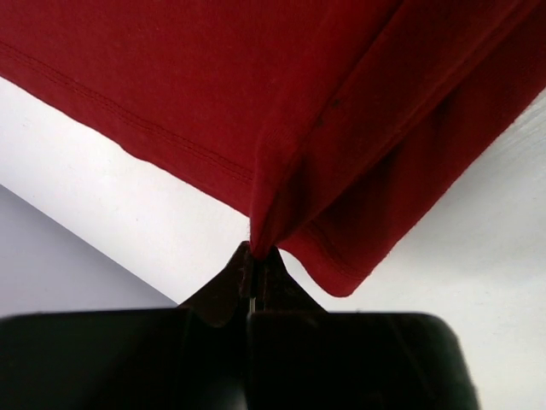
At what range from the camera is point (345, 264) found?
140 mm

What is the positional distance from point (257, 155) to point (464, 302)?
11.5 cm

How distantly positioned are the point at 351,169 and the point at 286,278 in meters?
0.044

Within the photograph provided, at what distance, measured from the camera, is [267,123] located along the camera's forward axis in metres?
0.132

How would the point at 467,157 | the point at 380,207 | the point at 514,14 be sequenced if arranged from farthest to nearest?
the point at 380,207
the point at 467,157
the point at 514,14

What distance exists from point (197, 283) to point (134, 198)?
0.349ft

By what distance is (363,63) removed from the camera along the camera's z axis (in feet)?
0.310

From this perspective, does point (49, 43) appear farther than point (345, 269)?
Yes

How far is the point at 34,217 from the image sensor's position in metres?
0.423

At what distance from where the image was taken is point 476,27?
0.078m

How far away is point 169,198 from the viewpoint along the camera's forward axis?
21.3 centimetres

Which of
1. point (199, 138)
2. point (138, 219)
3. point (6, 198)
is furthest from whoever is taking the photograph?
point (6, 198)

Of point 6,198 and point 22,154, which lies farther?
point 6,198

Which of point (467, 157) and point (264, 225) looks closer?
point (467, 157)

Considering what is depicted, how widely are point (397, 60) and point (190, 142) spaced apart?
106mm

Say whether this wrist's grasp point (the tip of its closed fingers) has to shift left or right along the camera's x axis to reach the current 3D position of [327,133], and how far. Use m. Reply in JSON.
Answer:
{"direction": "right", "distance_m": 0.023}

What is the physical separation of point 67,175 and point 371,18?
268 millimetres

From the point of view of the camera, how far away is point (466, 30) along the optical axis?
79 mm

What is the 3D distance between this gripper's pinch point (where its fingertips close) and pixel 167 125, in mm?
76

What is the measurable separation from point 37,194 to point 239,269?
34.1 cm

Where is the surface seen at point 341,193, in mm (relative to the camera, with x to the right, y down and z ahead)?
(25, -6, 125)

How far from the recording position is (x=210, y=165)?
168 mm

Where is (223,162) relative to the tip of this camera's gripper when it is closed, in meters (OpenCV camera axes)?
(-0.019, -0.039, 0.013)

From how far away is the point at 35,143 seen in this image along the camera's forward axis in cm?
25.5

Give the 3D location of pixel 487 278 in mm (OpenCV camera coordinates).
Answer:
(86, 28, 133)

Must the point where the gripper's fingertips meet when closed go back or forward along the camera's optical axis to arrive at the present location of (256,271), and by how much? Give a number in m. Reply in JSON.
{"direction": "back", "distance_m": 0.044}

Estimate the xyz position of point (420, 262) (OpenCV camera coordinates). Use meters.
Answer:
(0.063, 0.023, 0.145)
